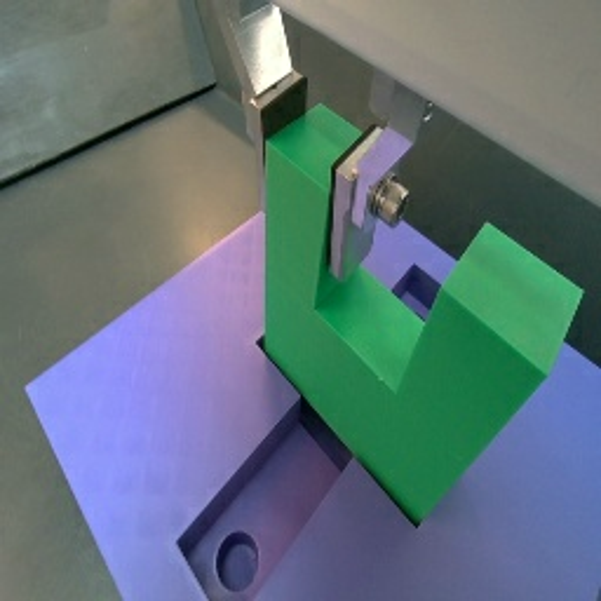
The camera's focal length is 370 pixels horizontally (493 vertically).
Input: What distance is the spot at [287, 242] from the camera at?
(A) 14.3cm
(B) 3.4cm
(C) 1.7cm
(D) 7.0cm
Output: (A) 14.3cm
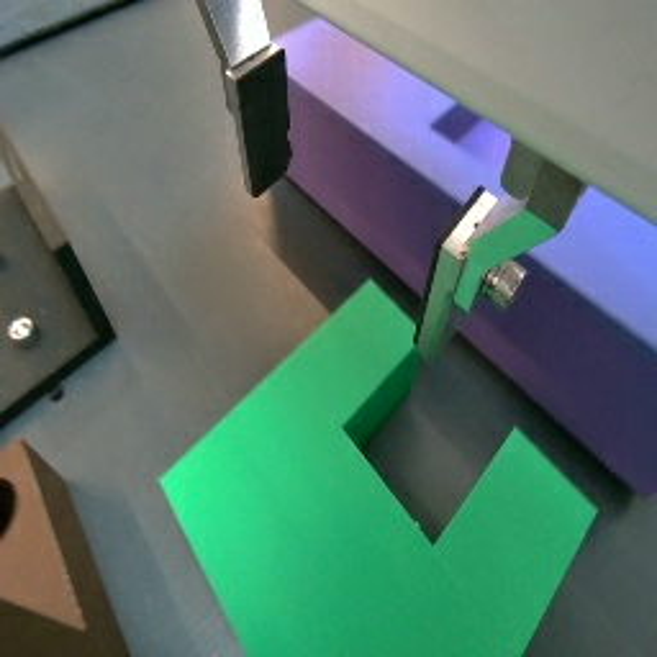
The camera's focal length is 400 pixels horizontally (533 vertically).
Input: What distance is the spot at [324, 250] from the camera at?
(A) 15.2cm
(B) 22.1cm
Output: (B) 22.1cm
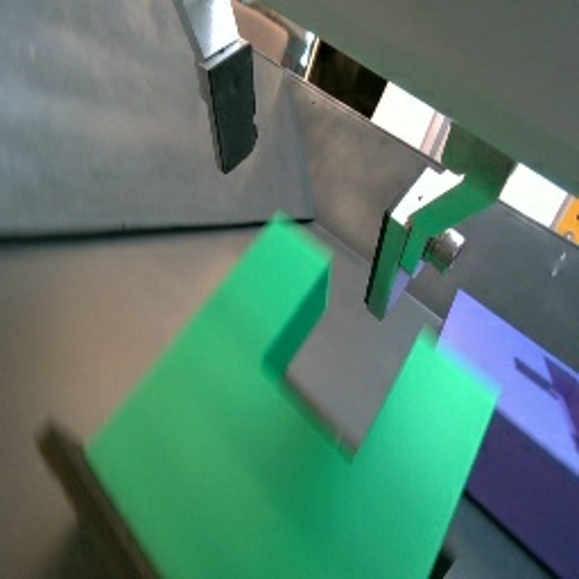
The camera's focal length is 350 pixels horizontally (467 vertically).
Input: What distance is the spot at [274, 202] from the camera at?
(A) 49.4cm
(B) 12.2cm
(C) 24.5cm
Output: (A) 49.4cm
